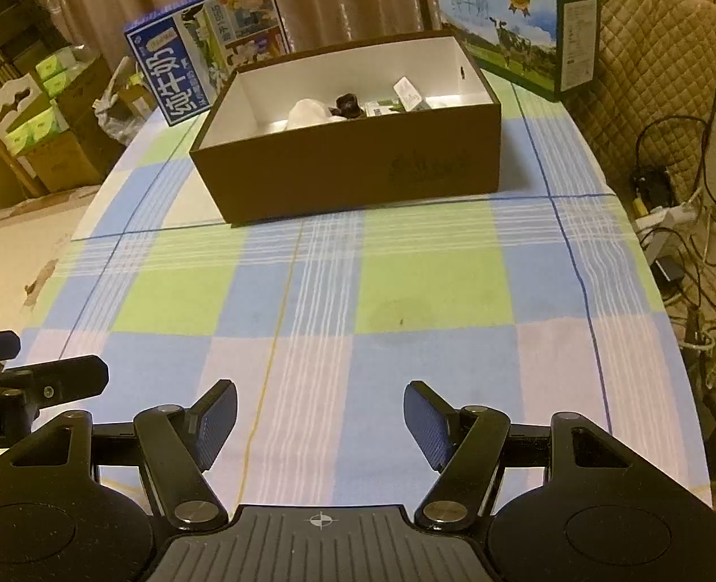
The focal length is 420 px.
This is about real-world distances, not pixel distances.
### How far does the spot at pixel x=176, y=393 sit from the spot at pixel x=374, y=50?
around 53.2 cm

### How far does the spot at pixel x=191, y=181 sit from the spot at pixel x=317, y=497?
around 50.3 cm

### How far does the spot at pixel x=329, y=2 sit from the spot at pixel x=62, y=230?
around 128.2 cm

